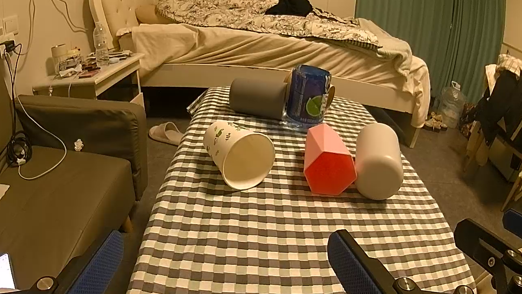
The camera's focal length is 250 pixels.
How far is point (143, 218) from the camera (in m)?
0.90
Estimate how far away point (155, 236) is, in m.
0.24
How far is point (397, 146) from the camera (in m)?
0.29
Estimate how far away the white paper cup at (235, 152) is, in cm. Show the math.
Physical size: about 6.6 cm
Edge pixels: (216, 165), (265, 135)
Size in pixels = sqrt((265 - 216)^2 + (165 - 135)^2) = 57 px
Depth = focal length * physical size / size in pixels = 250 * 6.6 / 57 = 28.9 cm
